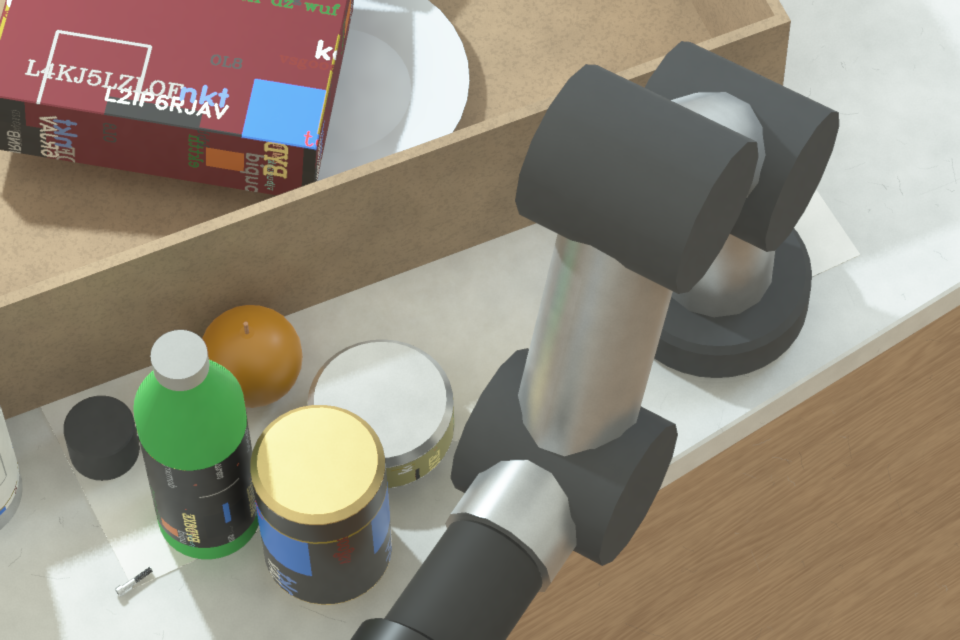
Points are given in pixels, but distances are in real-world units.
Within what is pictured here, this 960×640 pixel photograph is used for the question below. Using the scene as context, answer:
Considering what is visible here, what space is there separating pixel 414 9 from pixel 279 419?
0.363m

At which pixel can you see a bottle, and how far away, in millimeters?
(196,449), 1712 millimeters

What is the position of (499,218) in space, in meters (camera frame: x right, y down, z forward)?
(0.012, -0.061, 1.914)

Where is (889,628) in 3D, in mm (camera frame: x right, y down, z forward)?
(332, 250, 2573)

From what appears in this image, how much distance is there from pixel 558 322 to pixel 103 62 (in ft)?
1.291

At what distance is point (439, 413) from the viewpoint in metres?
1.831

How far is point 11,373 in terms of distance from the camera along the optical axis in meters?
1.834

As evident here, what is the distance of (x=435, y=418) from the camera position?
6.002ft

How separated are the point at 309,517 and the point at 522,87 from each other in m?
0.388

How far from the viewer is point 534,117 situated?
6.026ft

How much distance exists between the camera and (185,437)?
1.707 meters

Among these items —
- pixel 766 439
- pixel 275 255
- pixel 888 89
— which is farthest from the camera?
pixel 766 439

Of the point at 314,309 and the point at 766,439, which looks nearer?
the point at 314,309

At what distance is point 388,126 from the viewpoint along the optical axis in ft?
6.451

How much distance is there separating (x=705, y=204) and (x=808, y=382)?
1.110 feet

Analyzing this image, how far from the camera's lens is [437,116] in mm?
1959

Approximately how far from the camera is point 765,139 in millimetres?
1717

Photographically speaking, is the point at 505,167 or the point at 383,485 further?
the point at 505,167
